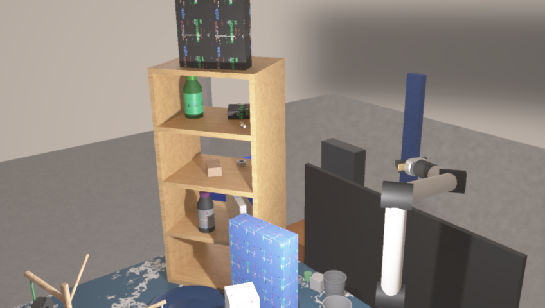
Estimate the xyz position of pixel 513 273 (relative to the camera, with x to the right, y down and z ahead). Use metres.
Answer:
(0.665, 0.329, 1.479)

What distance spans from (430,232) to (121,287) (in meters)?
0.976

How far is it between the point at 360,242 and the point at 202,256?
0.583 m

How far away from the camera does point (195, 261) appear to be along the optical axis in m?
1.752

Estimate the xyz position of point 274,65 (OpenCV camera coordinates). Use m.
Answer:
(0.006, -0.244, 1.481)

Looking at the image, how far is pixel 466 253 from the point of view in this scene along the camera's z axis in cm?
159.2

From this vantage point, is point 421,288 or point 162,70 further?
point 421,288

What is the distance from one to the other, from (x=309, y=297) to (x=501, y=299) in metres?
0.547

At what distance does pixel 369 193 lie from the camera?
1868mm

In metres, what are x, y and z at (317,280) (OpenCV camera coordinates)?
(0.135, 0.376, 1.596)

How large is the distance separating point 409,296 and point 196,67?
105.6 centimetres

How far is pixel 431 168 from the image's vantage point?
1.497 m

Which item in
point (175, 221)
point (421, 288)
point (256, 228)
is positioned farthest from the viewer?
point (421, 288)

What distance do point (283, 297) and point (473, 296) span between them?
2.089 feet

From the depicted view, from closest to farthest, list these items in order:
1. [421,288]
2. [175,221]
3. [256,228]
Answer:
1. [256,228]
2. [175,221]
3. [421,288]

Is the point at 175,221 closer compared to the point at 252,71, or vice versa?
the point at 252,71

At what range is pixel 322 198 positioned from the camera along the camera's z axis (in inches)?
82.22

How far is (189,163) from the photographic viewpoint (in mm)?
1681

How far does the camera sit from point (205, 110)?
1652mm

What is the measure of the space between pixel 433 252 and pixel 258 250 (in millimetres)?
645

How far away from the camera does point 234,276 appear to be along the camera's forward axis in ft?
4.765

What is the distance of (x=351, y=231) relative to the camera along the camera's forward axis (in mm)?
1990
